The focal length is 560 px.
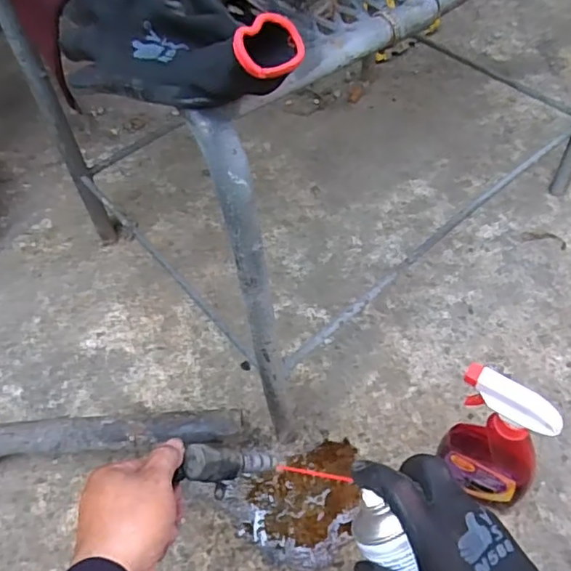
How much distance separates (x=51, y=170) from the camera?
3.235 feet

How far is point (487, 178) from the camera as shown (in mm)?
958

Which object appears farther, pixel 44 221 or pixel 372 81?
pixel 372 81

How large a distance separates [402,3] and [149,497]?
0.441 m

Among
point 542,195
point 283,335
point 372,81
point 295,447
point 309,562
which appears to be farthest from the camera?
point 372,81

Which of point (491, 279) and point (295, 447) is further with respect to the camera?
point (491, 279)

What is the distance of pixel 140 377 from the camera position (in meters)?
0.772

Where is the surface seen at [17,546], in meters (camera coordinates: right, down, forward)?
(-0.312, 0.304, 0.651)

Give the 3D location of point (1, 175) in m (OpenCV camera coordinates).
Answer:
(-0.491, -0.190, 0.966)

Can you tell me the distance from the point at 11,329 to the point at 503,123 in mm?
909

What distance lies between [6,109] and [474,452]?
1085 millimetres

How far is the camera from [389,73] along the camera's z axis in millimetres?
1138

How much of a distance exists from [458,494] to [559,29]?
1186 millimetres

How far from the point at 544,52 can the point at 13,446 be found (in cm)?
120.7

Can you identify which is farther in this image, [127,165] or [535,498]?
[127,165]

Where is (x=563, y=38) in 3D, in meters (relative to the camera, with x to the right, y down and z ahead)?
(0.591, -0.526, 1.191)

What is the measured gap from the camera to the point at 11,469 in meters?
0.704

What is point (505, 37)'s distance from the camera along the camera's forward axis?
1203 millimetres

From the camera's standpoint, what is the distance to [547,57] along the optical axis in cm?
115.6

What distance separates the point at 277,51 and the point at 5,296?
667mm

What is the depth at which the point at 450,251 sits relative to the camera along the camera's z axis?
0.866m

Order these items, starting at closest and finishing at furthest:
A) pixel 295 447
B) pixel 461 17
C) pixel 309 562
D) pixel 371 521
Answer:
1. pixel 371 521
2. pixel 309 562
3. pixel 295 447
4. pixel 461 17

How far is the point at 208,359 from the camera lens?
0.783 metres
